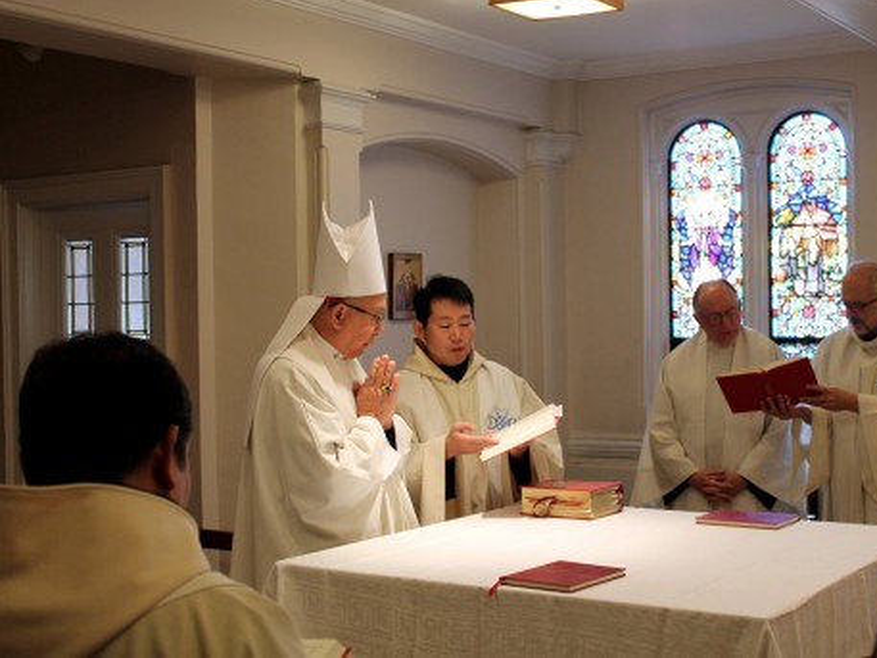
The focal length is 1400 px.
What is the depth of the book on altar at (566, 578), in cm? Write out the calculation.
Edge pixels: (500, 577), (624, 576)
Real span: about 33.8 cm
Span in pixels = sqrt((624 - 500)^2 + (577 - 576)^2) = 124 px
Distance from the camera = focal length * real span / span in pixels = 1400 * 33.8 / 124 = 381.6 cm
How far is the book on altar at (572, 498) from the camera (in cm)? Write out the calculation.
Edge pixels: (521, 497), (624, 501)
Real span: about 37.4 cm
Span in pixels = sqrt((624 - 521)^2 + (501 - 497)^2) = 103 px
Distance from the camera = focal length * real span / span in pixels = 1400 * 37.4 / 103 = 508.3 cm
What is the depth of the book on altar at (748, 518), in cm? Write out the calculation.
Edge pixels: (697, 517), (798, 521)
Real span: about 35.0 cm
Span in pixels = sqrt((798 - 697)^2 + (521 - 517)^2) = 101 px
Distance from the camera = focal length * real span / span in pixels = 1400 * 35.0 / 101 = 485.1 cm
